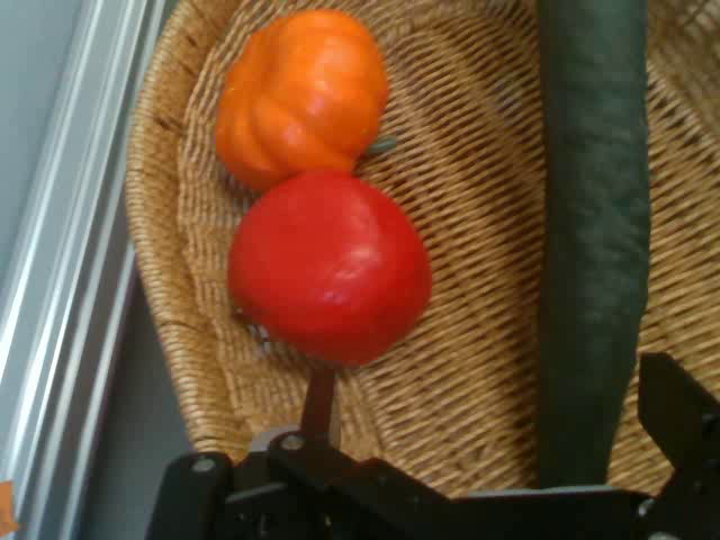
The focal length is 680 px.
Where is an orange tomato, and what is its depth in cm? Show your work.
Position in the image: (300, 95)
Edges: (216, 115), (386, 77)
Size in the image = sqrt((386 - 216)**2 + (115 - 77)**2) = 174 px
Real size ~ 7.4 cm
Distance from the camera = focal length * real size / size in the image = 680 * 7.4 / 174 = 28.9 cm
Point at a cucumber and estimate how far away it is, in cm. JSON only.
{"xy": [592, 226], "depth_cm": 23.0}
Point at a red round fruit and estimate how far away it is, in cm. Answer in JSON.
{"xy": [329, 268], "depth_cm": 24.5}
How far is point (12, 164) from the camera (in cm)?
38.5
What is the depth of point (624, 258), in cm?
22.6
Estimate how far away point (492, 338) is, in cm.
27.7
